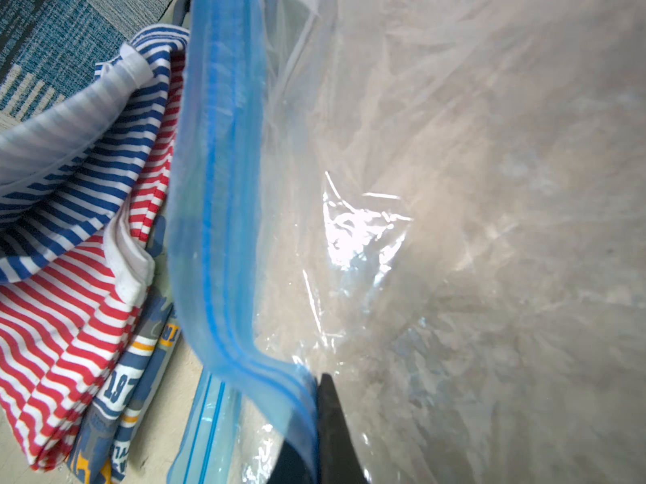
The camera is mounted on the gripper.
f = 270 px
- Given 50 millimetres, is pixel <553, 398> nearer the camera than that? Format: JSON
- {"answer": false}
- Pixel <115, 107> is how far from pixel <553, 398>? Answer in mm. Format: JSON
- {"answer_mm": 268}
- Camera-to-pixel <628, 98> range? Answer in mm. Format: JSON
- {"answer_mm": 105}
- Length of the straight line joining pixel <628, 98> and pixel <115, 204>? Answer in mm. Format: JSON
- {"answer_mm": 262}
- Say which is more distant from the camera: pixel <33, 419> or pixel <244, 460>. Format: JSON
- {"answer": "pixel <33, 419>"}
